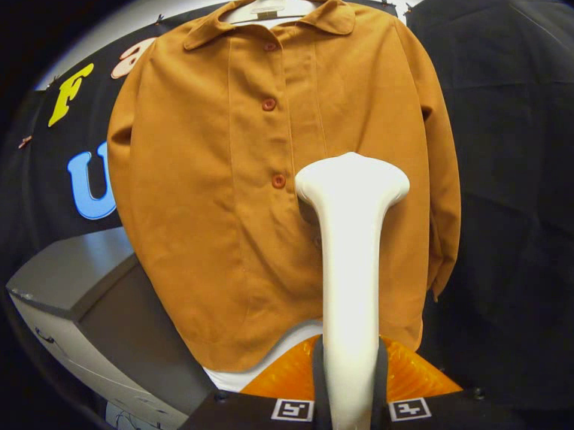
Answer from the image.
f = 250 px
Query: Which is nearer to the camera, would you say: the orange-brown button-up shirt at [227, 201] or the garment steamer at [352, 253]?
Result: the garment steamer
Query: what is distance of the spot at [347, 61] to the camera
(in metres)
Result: 0.230 metres
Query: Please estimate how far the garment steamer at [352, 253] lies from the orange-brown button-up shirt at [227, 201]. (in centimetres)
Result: 18.1 centimetres
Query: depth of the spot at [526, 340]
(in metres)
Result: 0.326 metres
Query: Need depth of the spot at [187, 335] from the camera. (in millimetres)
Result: 287 millimetres
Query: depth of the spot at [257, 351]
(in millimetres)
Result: 292 millimetres
